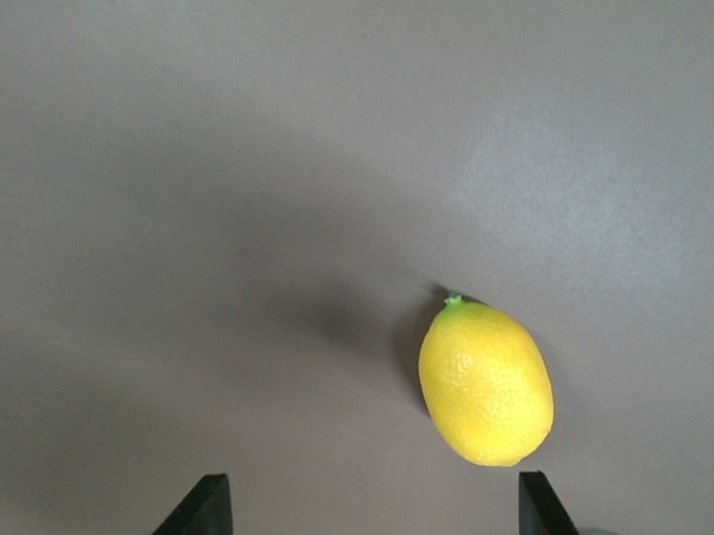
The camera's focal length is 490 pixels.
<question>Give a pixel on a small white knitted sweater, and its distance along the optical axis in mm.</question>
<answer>Small white knitted sweater not found</answer>
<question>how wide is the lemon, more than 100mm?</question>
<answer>No</answer>
